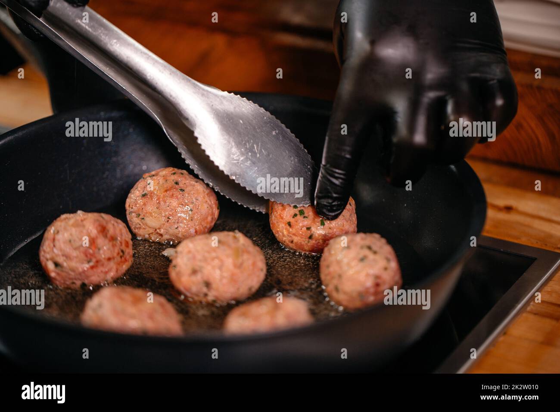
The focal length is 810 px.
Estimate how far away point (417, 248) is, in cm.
50.6
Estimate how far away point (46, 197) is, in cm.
52.0
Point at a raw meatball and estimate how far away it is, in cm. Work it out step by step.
Location: (130, 313)
Edge pixels: (85, 306), (179, 319)
Apparent size = √((179 − 85)² + (319 − 306)²) = 95 px
Real size ≈ 4.8 cm
Distance = focal length × real size ÷ apparent size = 810 × 4.8 ÷ 95 = 40.9 cm
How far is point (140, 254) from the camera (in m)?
0.500
